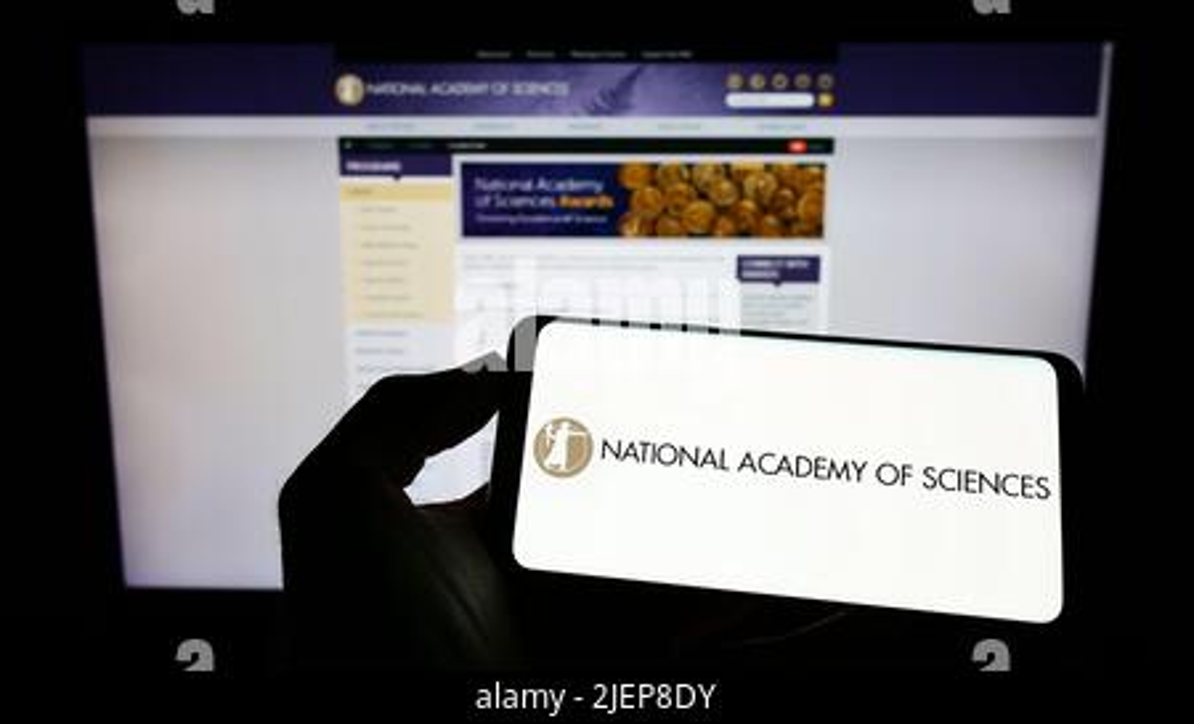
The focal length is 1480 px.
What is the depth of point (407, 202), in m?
0.483
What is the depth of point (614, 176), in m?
0.480
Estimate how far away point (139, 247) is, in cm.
48.6
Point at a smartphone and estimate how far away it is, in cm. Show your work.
Location: (792, 468)
Endpoints: (500, 436), (1062, 494)
Size in the image = sqrt((1062 - 500)**2 + (494 - 436)**2) = 565 px
True size ~ 15.3 cm
Distance from the camera = focal length * true size / size in the image = 1480 * 15.3 / 565 = 40.1 cm
